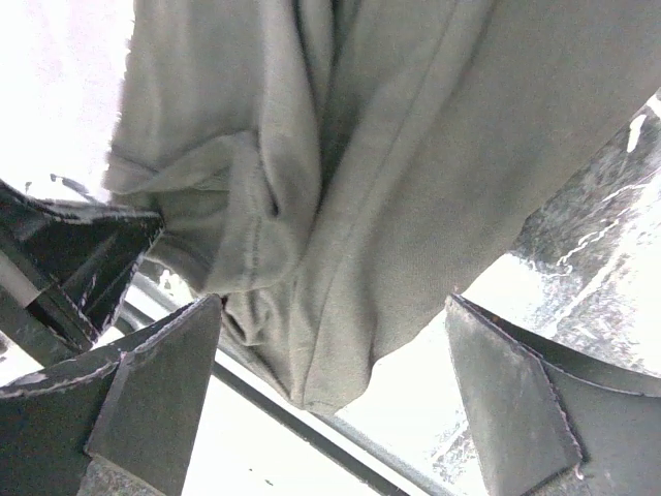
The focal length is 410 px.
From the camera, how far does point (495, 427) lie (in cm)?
10.3

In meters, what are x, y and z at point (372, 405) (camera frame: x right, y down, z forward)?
(0.022, 0.089, 0.234)

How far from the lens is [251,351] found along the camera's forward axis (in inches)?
8.95

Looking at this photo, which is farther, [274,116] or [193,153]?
[193,153]

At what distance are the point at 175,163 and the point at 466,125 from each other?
147 millimetres

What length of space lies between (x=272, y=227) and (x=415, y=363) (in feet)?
0.334

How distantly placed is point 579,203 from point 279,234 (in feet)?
0.402

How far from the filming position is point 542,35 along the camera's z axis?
137mm

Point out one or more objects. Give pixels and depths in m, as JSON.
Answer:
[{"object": "shirt", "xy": [341, 206], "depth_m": 0.183}]

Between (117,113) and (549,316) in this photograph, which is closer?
(549,316)

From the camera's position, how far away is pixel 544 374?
79mm

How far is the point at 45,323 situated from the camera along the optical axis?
0.165 metres

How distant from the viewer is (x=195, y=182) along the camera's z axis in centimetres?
21.0

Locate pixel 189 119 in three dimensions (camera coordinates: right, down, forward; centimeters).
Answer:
(-7.8, -7.1, 21.6)

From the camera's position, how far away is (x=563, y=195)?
153mm

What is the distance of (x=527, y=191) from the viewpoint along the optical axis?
0.516 ft

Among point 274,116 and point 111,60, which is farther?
point 111,60

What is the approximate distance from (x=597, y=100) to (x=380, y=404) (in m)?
0.180
